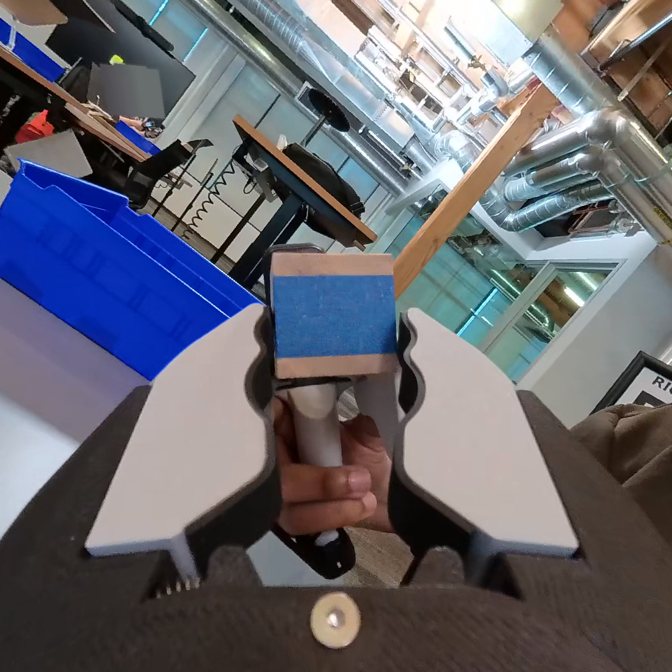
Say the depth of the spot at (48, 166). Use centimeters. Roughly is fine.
280 centimeters
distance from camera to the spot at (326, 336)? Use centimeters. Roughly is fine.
13 centimeters
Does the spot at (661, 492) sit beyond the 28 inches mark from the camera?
no
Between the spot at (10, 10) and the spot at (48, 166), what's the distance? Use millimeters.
937 millimeters
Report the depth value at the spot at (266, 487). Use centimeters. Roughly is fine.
7 centimeters
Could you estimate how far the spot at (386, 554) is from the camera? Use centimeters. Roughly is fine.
188 centimeters
